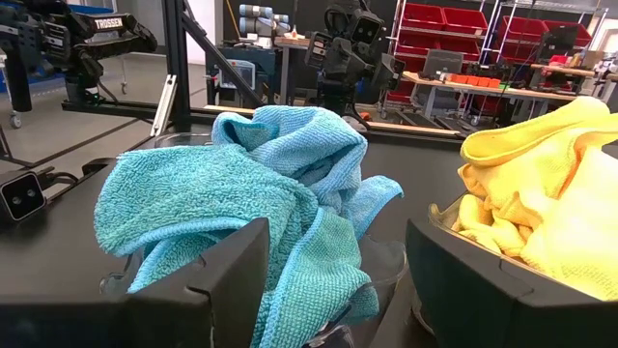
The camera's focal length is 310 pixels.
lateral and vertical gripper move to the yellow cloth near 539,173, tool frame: right 18.5 centimetres and down 3.5 centimetres
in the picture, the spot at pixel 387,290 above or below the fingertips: below
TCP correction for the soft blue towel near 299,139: left 1.8 centimetres and up 0.3 centimetres
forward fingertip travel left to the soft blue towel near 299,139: 11.9 centimetres
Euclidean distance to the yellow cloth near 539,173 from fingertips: 24.4 centimetres
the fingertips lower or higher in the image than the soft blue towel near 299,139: lower
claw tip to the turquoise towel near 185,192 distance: 12.3 centimetres
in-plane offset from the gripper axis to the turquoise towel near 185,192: left 8.8 centimetres and down 2.2 centimetres
